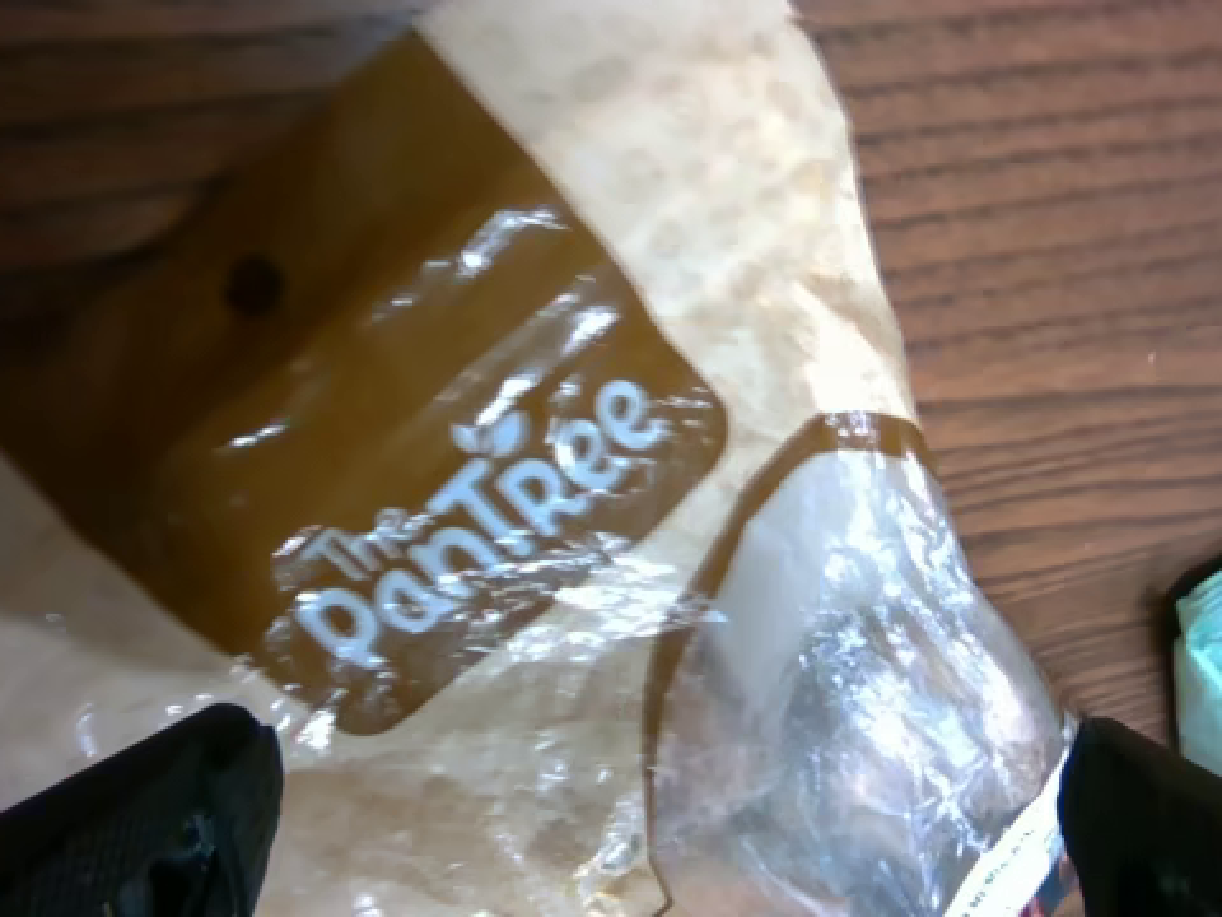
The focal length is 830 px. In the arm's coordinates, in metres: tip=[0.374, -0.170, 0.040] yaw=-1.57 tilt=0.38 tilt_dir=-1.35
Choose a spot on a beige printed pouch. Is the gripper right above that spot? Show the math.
Beige printed pouch: at (449, 482)
Where the gripper would land: (561, 585)
Offset right in the image: about -0.016 m
Offset up in the image: about 0.020 m
Image right, in the arm's axes = (cos(yaw), sin(yaw)) = (cos(-1.57), sin(-1.57)) = (0.001, -1.000)
Image up, in the arm's axes = (-sin(yaw), cos(yaw)) = (1.000, 0.001)
Move = offset right * image right + offset up * image up = -0.016 * (0.001, -1.000) + 0.020 * (1.000, 0.001) = (0.020, 0.016) m
Goal = tip + move = (0.374, -0.170) + (0.020, 0.016) = (0.394, -0.154) m
Length of the move = sqrt(0.020^2 + 0.016^2) = 0.026 m
Lined up (within 0.02 m)? 0.026 >= 0.02, so no
